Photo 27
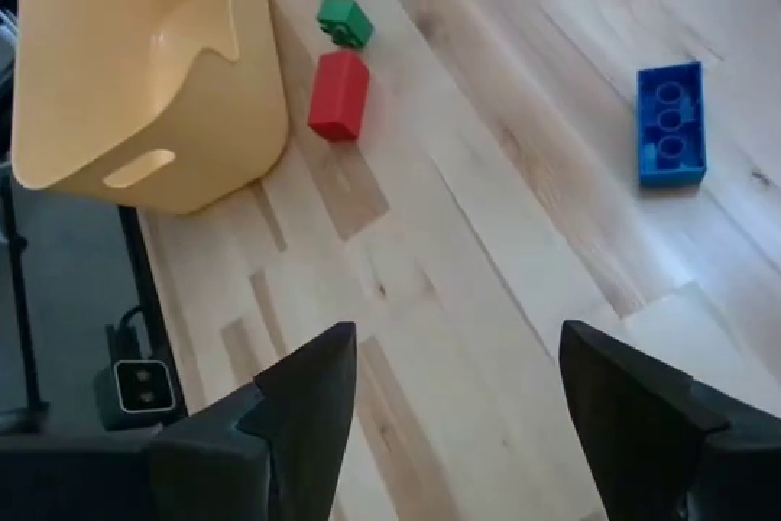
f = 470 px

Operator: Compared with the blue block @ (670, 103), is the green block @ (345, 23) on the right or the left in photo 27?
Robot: left
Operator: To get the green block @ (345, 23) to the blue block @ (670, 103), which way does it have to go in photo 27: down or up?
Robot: down
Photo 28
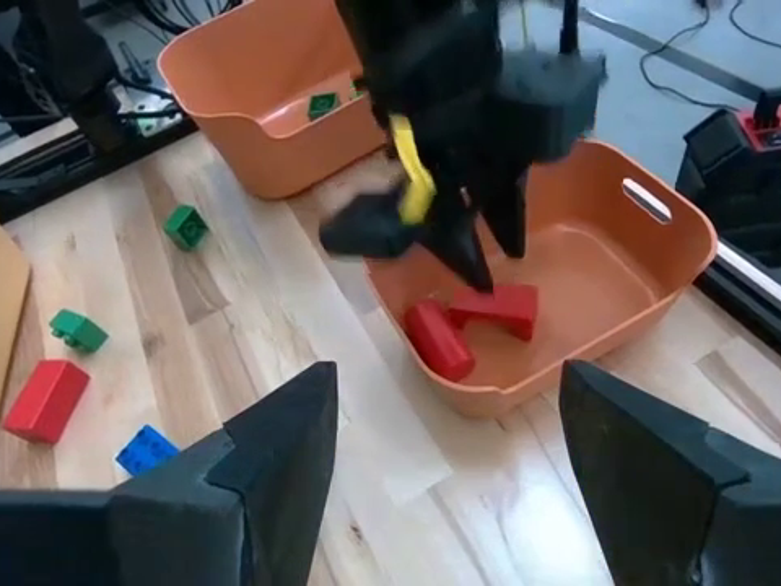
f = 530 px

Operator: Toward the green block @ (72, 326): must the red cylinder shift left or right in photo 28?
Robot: left
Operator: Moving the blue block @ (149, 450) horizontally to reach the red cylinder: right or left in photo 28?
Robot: right
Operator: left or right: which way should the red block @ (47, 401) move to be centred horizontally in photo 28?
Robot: right
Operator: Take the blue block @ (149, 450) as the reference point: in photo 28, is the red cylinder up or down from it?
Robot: up
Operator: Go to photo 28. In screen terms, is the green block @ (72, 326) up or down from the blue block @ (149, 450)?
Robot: up
